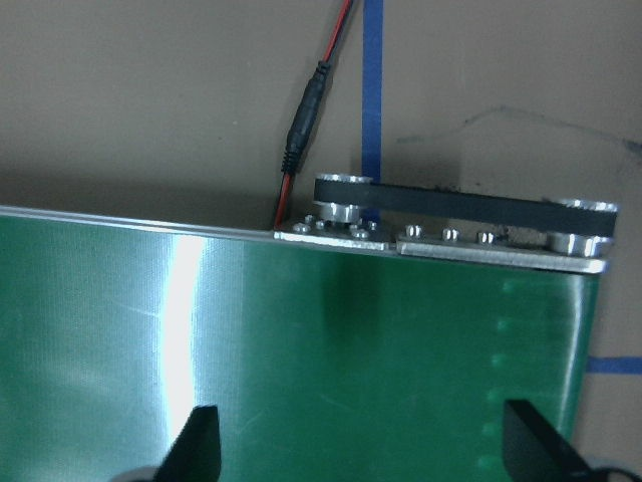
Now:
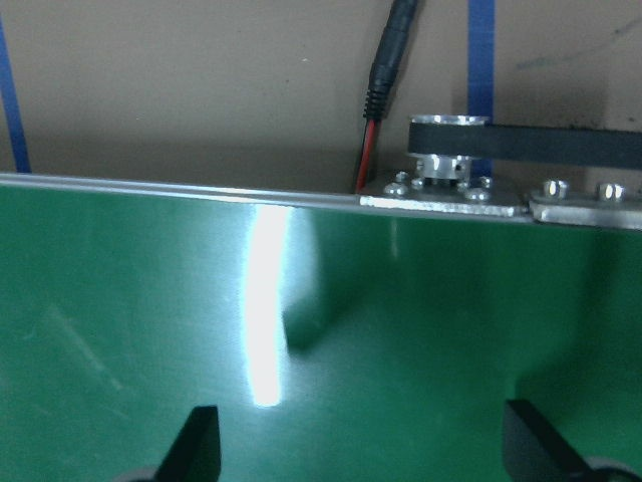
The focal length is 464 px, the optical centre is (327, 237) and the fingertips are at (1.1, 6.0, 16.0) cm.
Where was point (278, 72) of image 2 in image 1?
[212, 131]
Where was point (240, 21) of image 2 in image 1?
[182, 88]
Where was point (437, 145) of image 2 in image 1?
[335, 196]
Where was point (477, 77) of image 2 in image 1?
[369, 146]
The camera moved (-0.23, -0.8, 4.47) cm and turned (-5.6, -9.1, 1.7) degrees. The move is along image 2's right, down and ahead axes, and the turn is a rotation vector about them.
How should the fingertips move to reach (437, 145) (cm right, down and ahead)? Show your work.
In image 1: (335, 196)
Lens distortion: small
Without the rotation = (335, 196) rotated by (5.6, 9.1, -1.7) degrees = (408, 147)
Disparity in x = 408 - 437 = -29 px
Pixels from centre = 408 - 327 = 81 px
Depth = (focal length * move right - pixels from centre * move ahead) / disparity = (464 * (-0.23) - 81 * 4.47) / (-29) = (-106.72 - 362.07) / (-29) = -468.79 / (-29) = 16.2 cm
Right of the camera = (x - centre x) * depth / focal length = (437 - 327) * 16.2 / 464 = 3.8 cm
Down from the camera = (y - centre y) * depth / focal length = (145 - 237) * 16.2 / 464 = -3.2 cm
Offset = (right, down, depth) - fingertips = (3.8, -3.2, 16.2) - (1.1, 6.0, 16.0) = (2.7, -9.2, 0.2) cm
Would the fingertips close on that exact spot? no
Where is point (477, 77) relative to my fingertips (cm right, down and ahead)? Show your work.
In image 1: (369, 146)
Lens distortion: small
Without the rotation = (369, 146) rotated by (5.6, 9.1, -1.7) degrees = (444, 92)
Disparity in x = 444 - 477 = -33 px
Pixels from centre = 444 - 327 = 117 px
Depth = (focal length * move right - pixels from centre * move ahead) / disparity = (464 * (-0.23) - 117 * 4.47) / (-33) = (-106.72 - 522.99) / (-33) = -629.71 / (-33) = 19.1 cm
Right of the camera = (x - centre x) * depth / focal length = (477 - 327) * 19.1 / 464 = 6.2 cm
Down from the camera = (y - centre y) * depth / focal length = (77 - 237) * 19.1 / 464 = -6.6 cm
Offset = (right, down, depth) - fingertips = (6.2, -6.6, 19.1) - (1.1, 6.0, 16.0) = (5.1, -12.6, 3.1) cm
Would the fingertips close on that exact spot? no
